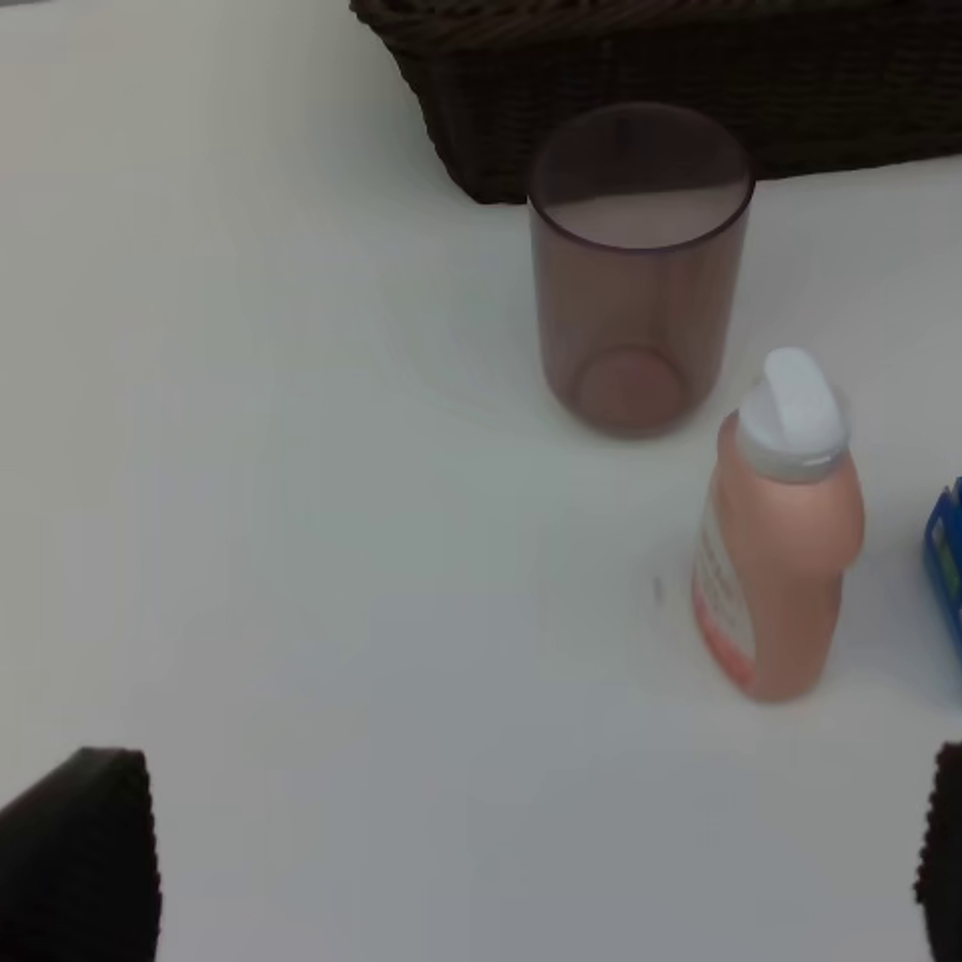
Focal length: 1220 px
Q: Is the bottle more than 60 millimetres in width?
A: No.
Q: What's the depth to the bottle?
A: 318 millimetres.
